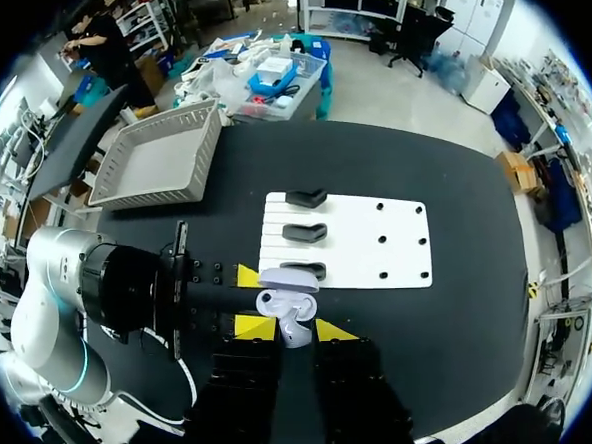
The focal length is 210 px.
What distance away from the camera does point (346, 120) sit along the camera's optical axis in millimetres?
1460

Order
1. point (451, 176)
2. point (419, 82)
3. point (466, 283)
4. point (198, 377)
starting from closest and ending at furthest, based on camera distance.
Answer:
point (198, 377) < point (466, 283) < point (451, 176) < point (419, 82)

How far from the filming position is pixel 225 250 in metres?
0.353

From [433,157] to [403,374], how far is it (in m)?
0.464

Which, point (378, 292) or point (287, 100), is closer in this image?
point (378, 292)

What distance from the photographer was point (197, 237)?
0.365m

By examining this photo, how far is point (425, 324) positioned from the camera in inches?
11.30

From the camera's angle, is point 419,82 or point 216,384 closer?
point 216,384

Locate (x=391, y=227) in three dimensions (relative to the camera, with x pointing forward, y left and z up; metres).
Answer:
(0.343, -0.167, -0.007)

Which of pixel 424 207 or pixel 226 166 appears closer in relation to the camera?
pixel 424 207

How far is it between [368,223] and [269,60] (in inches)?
27.26

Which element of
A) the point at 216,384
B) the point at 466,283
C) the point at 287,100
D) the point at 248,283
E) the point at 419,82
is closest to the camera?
the point at 216,384

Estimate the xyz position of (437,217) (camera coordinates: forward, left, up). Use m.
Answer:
(0.353, -0.281, 0.015)

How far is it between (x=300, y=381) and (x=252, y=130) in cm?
51.5

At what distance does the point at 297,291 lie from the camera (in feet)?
0.538

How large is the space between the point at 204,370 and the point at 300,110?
2.593 ft

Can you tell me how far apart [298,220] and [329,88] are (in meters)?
1.222

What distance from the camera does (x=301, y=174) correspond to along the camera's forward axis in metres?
0.397

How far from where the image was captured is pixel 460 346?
0.857ft

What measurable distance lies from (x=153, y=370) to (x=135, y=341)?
0.073 meters

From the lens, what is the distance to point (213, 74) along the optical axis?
75.5 centimetres

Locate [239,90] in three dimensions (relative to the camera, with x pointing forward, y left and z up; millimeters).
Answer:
(730, 231, 550)

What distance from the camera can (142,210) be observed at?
398mm
